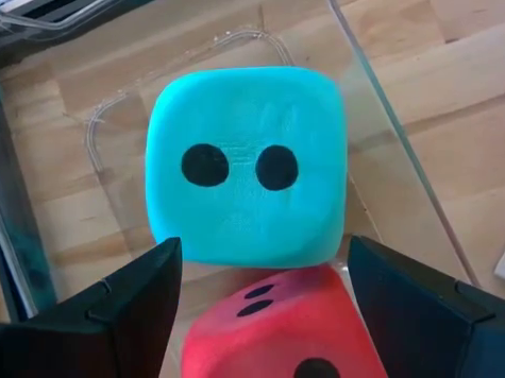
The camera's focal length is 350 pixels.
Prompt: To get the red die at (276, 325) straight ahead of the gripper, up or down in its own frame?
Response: down

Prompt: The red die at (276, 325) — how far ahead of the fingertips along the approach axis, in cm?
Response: 0.9

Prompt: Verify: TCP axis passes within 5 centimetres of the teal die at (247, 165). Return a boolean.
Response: True

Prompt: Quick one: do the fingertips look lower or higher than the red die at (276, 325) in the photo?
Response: Higher

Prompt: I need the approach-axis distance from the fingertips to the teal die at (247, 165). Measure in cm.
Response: 2.9

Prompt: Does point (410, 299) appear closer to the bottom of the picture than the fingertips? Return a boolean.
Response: True

